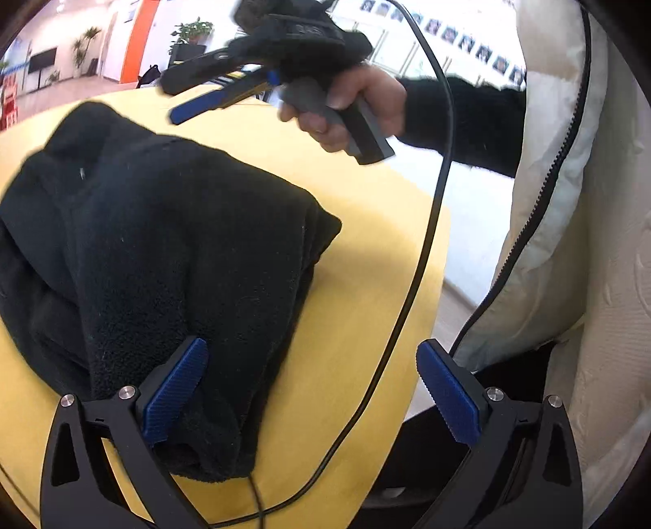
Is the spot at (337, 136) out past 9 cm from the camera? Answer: yes
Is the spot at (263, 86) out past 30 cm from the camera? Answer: no
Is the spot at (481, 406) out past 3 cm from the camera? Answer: yes
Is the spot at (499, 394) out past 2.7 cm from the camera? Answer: yes
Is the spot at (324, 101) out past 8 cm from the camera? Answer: yes
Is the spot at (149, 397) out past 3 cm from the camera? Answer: yes
